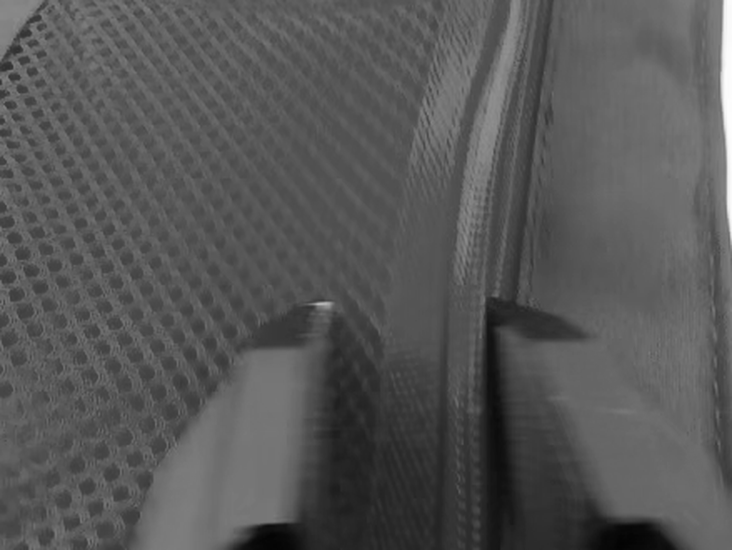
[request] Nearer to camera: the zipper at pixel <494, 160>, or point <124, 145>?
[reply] The zipper at pixel <494, 160>
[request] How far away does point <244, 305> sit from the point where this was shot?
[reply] Roughly 0.109 meters
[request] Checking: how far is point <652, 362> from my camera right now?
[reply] Roughly 0.104 meters
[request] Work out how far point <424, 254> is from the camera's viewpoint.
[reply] Roughly 0.100 meters
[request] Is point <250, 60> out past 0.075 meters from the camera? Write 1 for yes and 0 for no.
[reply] 1
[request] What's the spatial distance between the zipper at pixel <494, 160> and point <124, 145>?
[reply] Roughly 0.074 meters
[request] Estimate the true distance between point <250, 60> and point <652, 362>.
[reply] Roughly 0.095 meters
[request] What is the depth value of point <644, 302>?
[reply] Roughly 0.109 meters
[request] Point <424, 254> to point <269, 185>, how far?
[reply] Roughly 0.035 meters
